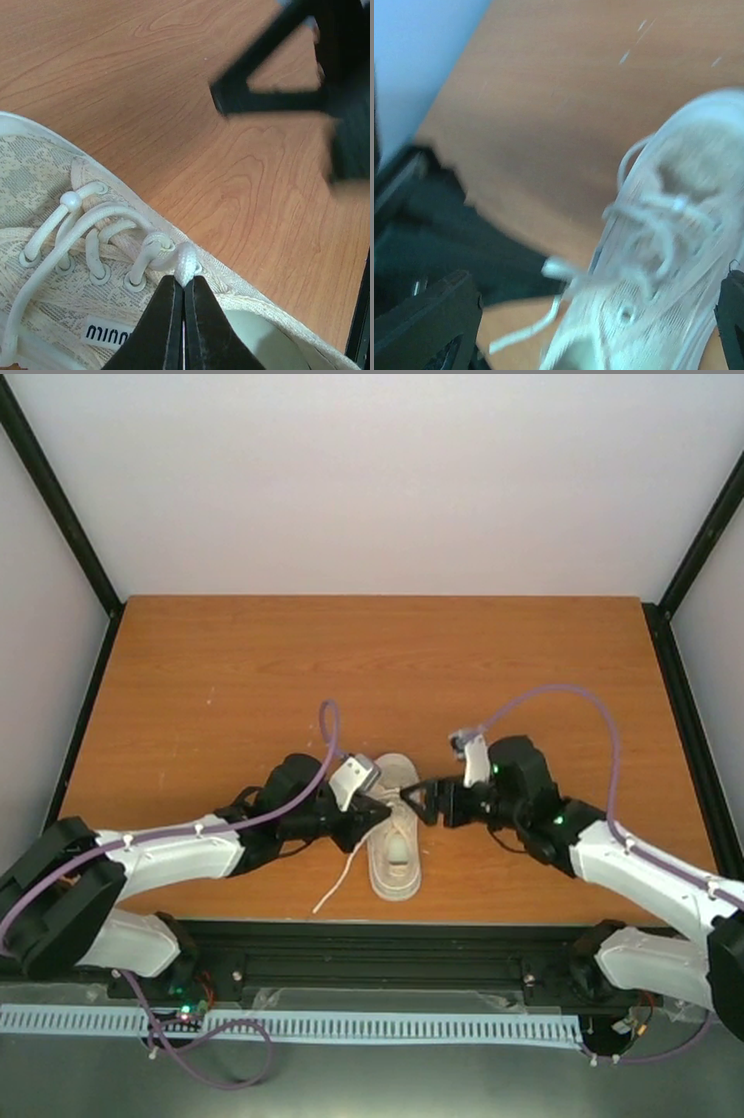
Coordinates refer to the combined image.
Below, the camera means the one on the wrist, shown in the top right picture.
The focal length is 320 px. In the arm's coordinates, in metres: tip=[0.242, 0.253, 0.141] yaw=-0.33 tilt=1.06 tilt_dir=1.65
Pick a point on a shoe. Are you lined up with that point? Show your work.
Shoe: at (698, 240)
Spot straight below the gripper: (692, 307)
Offset right in the picture: about 0.007 m
Offset up in the picture: about 0.032 m
Picture right, in the arm's axes = (cos(yaw), sin(yaw)) = (cos(-0.33), sin(-0.33)) = (0.946, -0.324)
Picture up, in the arm's axes = (-sin(yaw), cos(yaw)) = (0.324, 0.946)
Move = offset right * picture right + offset up * picture up = 0.007 * (0.946, -0.324) + 0.032 * (0.324, 0.946) = (0.017, 0.028) m
New position = tip + move = (0.242, 0.253) + (0.017, 0.028) = (0.259, 0.281) m
Distance to move = sqrt(0.017^2 + 0.028^2) = 0.033 m
Lined up (within 0.02 m)? 0.033 >= 0.02, so no
